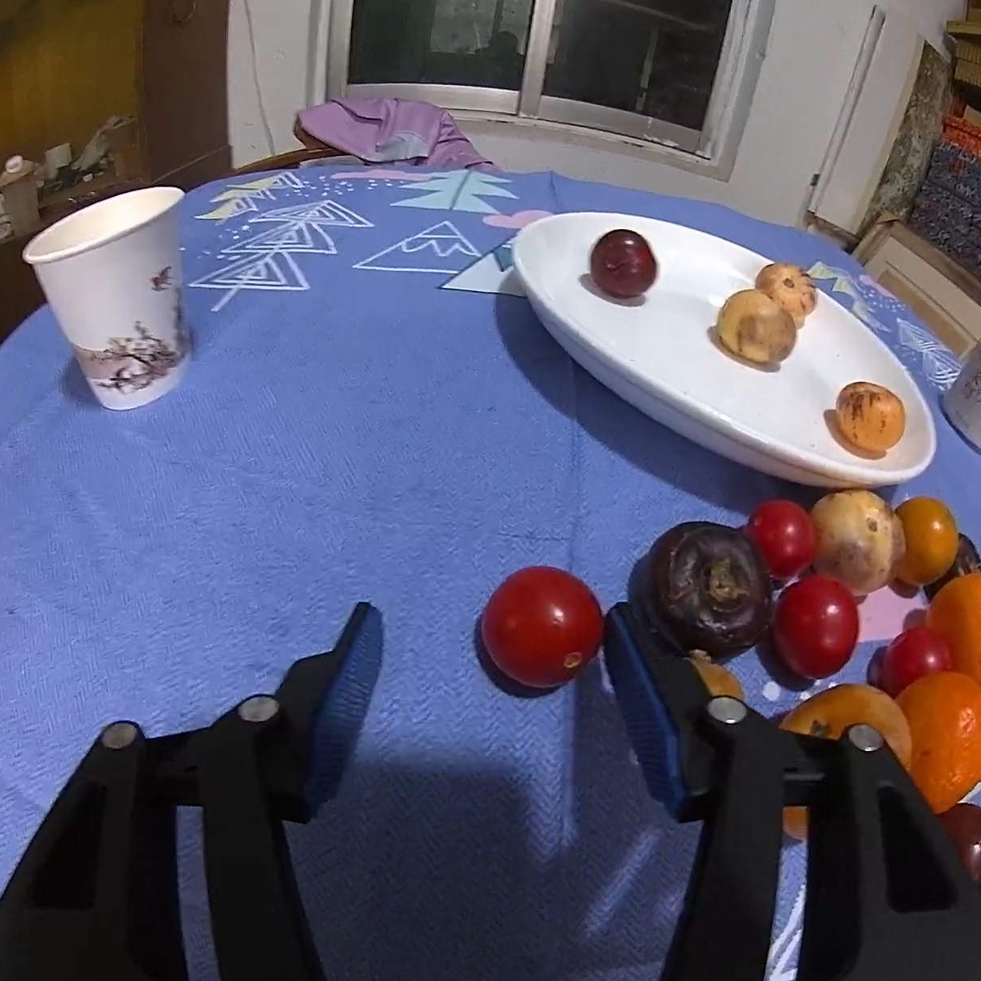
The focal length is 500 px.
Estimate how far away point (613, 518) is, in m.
0.166
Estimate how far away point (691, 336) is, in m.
0.249
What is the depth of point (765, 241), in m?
0.445
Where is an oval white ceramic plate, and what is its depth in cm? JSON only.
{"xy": [648, 348], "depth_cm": 23.3}
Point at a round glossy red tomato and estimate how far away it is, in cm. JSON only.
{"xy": [540, 624], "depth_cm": 11.0}
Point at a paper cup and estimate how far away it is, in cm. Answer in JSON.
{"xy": [107, 264], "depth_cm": 12.5}
